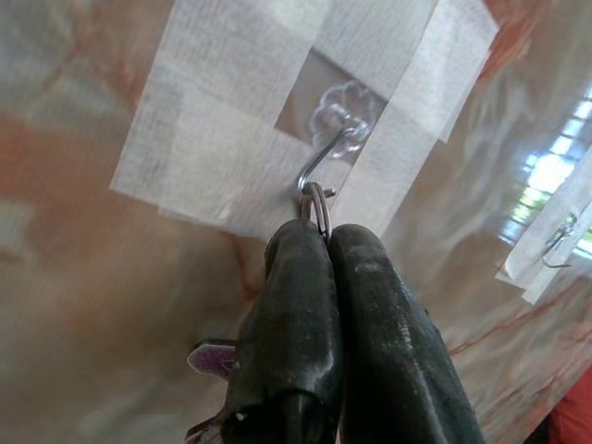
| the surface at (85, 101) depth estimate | 8 centimeters |
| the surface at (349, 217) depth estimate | 13 centimeters |
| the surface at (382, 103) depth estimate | 12 centimeters |
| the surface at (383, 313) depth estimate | 6 centimeters |
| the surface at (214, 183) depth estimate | 10 centimeters |
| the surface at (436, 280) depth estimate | 18 centimeters |
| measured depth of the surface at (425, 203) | 15 centimeters |
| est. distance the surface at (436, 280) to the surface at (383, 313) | 13 centimeters |
